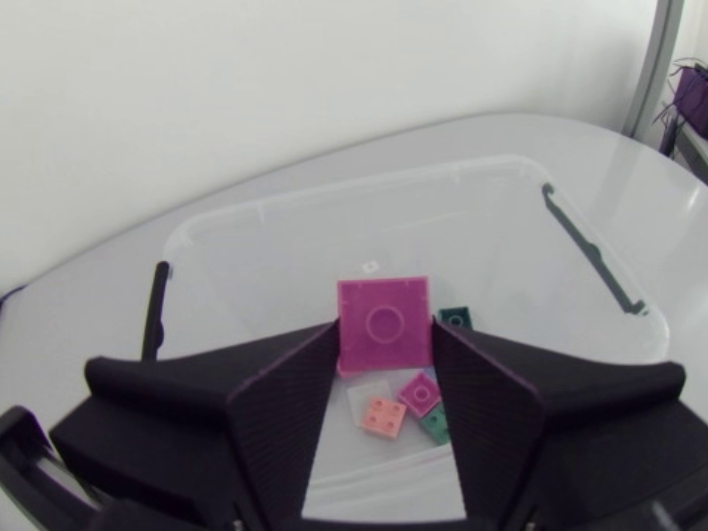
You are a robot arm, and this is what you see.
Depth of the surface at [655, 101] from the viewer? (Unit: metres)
0.474
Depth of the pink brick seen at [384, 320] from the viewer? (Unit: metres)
0.108
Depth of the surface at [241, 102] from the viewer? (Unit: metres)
0.453
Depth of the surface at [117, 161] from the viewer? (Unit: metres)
0.419
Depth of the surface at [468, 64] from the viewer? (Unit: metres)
0.547
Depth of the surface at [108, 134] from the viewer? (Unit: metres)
0.382
